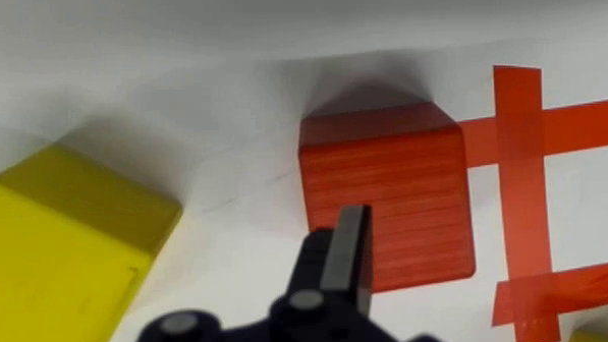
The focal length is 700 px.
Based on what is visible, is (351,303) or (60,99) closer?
(351,303)

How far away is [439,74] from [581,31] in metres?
0.06

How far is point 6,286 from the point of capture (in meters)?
0.21

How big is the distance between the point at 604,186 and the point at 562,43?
0.194 ft

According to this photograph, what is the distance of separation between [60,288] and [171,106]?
0.234ft

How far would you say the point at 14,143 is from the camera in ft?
0.84

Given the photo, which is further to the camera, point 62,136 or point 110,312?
point 62,136

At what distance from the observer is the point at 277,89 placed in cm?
25.0

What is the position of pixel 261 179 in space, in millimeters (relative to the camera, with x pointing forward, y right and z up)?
(258, -14, -3)

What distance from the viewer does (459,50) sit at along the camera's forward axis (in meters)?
0.25

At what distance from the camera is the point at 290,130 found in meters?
0.25

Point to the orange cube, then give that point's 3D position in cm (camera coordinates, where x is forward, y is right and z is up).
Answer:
(404, 208), at (20.6, 3.0, -1.1)

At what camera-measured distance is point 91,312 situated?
0.709 feet

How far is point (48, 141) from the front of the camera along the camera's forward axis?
25.6cm

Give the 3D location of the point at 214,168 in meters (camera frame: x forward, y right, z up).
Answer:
(0.258, -0.031, 0.001)

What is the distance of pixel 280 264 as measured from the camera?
0.872ft

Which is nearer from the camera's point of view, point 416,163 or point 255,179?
point 416,163

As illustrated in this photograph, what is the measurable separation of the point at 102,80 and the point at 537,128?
156 mm
